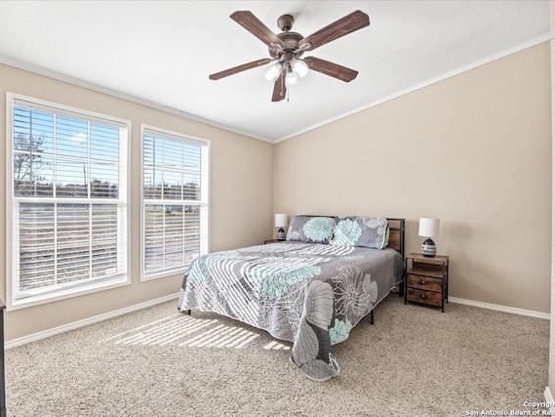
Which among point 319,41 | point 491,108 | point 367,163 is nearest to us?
point 319,41

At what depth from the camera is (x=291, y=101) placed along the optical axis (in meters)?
3.82

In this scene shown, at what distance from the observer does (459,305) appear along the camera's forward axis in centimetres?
361

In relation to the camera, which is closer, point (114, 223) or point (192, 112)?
point (114, 223)

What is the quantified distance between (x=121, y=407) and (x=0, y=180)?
2.11 metres

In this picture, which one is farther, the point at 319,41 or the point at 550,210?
the point at 550,210

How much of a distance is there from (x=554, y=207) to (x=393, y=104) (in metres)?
2.79

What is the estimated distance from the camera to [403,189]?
13.3 ft

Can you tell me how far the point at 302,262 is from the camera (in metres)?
2.84

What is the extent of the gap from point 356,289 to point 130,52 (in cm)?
290

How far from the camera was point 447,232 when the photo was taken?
376cm

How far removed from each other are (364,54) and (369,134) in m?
1.59

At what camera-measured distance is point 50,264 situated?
2.64 metres

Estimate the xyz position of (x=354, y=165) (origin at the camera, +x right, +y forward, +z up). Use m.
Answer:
(1.20, 4.48, 0.67)

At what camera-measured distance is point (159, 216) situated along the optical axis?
3.57m

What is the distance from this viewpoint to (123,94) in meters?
3.11

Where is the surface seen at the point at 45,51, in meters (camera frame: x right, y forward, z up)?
(-1.93, 2.28, 1.31)

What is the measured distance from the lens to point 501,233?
3.43 m

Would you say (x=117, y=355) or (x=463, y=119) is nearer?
(x=117, y=355)

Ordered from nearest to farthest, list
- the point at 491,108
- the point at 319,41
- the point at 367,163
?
the point at 319,41 → the point at 491,108 → the point at 367,163

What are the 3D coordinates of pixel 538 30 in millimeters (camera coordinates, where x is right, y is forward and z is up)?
(2643, 2981, 1799)

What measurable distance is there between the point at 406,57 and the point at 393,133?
47.1 inches

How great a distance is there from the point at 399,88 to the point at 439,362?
329 centimetres
